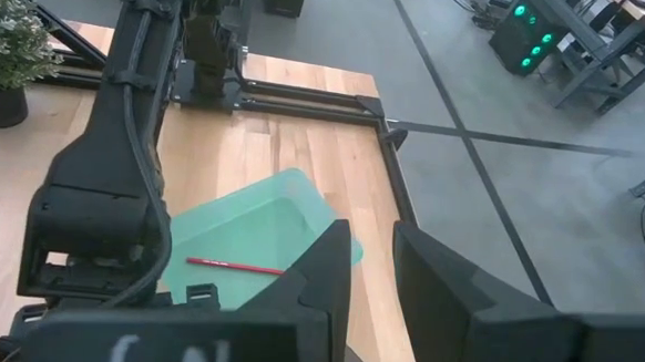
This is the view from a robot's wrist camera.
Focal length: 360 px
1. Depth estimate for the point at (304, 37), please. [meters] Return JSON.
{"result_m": 2.55}
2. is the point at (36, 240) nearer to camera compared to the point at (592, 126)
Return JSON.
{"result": true}
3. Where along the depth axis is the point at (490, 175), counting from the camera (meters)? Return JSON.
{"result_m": 2.23}
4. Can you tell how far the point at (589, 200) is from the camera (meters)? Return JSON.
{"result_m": 2.39}
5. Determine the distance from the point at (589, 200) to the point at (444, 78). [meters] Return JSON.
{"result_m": 1.33}
